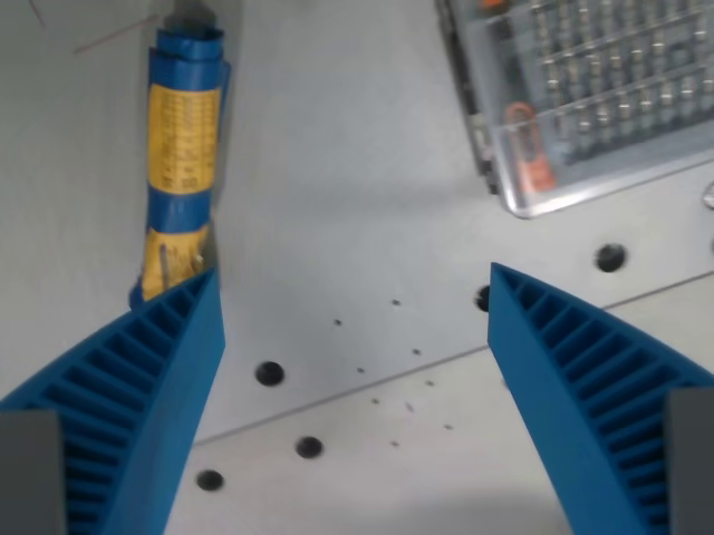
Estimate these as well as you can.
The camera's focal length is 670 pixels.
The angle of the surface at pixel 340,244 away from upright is 90 deg.
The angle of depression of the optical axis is 65 deg.
